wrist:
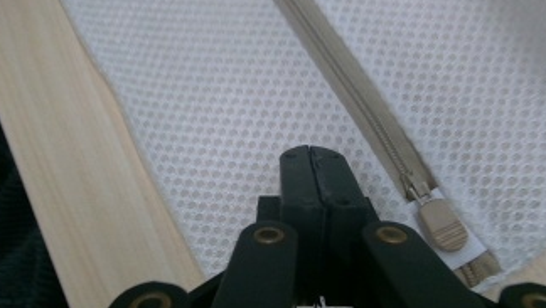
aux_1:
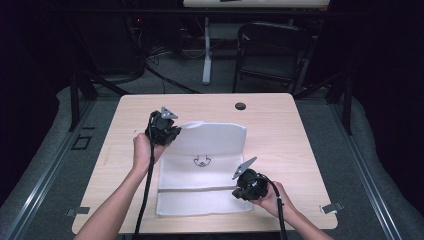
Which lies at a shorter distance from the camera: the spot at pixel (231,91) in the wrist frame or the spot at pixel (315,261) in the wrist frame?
the spot at pixel (315,261) in the wrist frame
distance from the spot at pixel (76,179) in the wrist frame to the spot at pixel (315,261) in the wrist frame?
approx. 4.5 inches
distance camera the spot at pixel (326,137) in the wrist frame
approx. 5.3 inches
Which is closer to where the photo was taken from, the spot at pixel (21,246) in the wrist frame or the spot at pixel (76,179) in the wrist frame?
the spot at pixel (76,179) in the wrist frame
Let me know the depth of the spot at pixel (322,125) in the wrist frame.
approx. 5.3 inches
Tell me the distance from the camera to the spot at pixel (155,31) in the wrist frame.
approx. 6.0 inches
